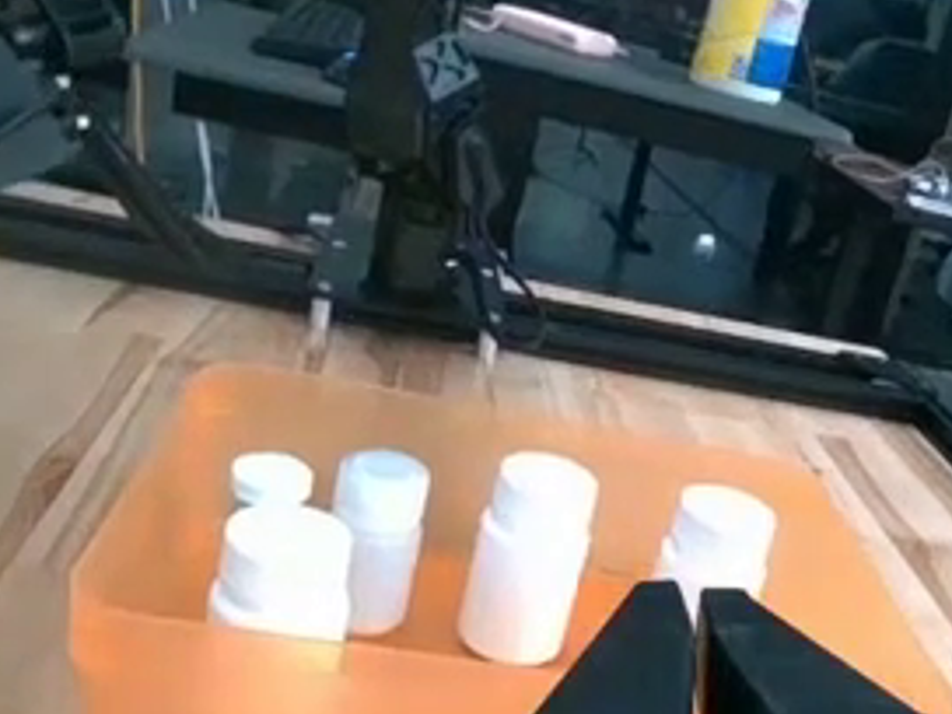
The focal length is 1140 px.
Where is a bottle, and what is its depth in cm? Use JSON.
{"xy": [533, 533], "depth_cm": 40.3}
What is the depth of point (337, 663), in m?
0.29
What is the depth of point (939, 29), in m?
3.46
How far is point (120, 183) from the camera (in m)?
0.69
